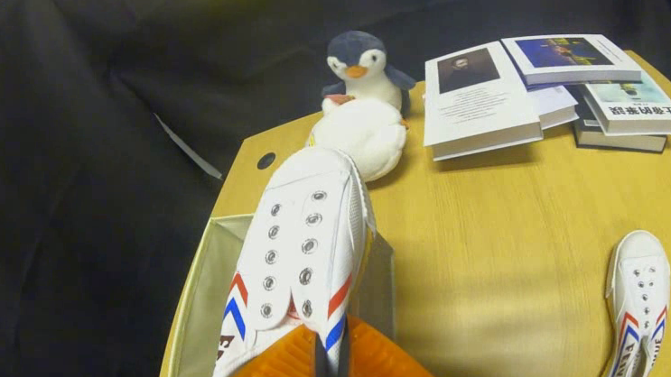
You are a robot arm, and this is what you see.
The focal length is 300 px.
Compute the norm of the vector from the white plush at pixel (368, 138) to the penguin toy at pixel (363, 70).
5.7 inches
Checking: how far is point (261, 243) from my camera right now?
6.6 inches
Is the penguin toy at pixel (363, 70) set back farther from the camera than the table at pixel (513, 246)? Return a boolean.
True
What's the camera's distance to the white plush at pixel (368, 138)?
17.4 inches
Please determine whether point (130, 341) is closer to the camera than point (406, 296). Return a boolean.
False
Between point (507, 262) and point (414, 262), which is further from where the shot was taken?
Point (414, 262)
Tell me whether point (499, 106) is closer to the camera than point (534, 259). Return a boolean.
False
